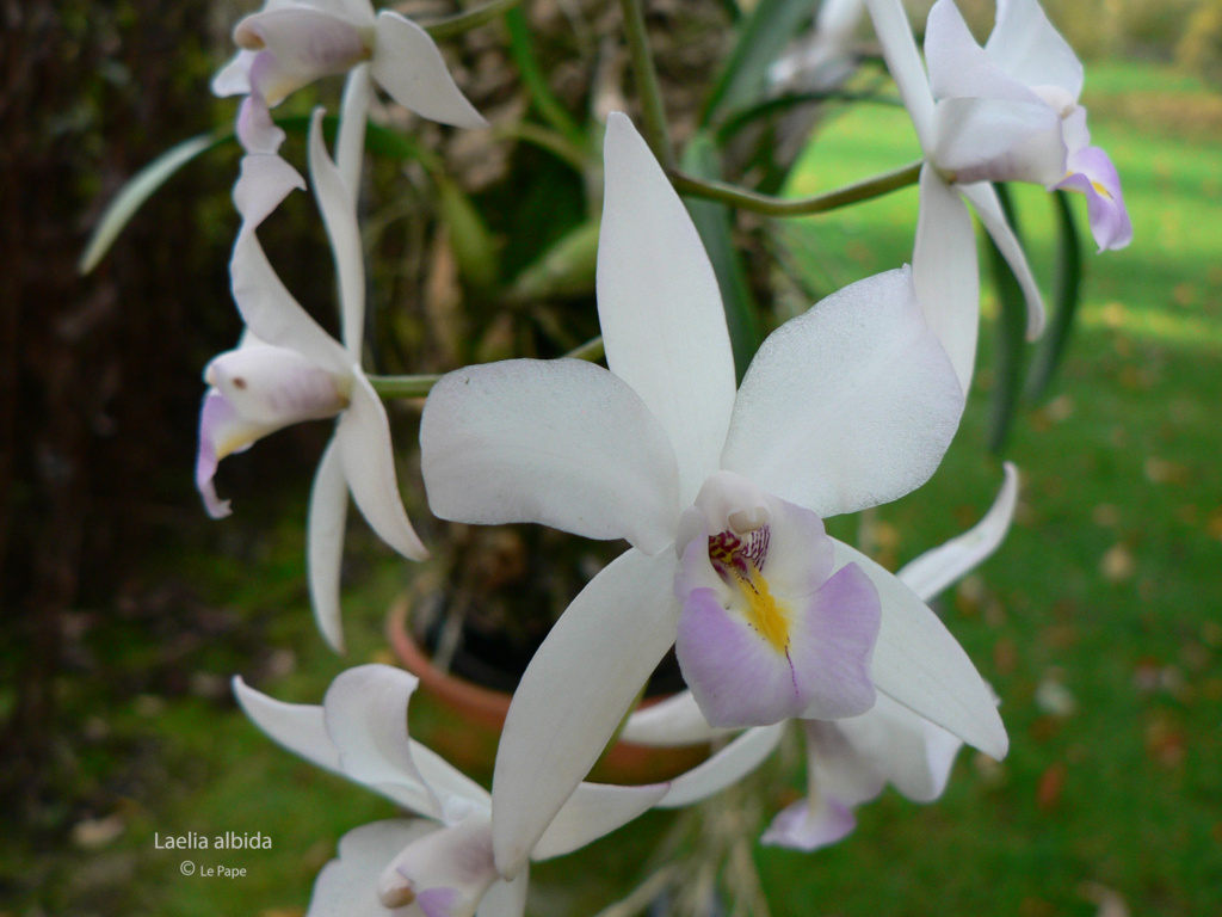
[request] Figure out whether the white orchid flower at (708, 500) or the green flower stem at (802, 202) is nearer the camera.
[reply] I'd say the white orchid flower.
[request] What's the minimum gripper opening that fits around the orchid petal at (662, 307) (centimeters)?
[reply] About 1.0 cm.
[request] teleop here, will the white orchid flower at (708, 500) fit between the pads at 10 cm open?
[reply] Yes.
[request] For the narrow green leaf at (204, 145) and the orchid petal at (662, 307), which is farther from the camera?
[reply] The narrow green leaf, it's more distant.
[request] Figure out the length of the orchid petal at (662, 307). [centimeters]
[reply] Best guess, 3.1 cm.
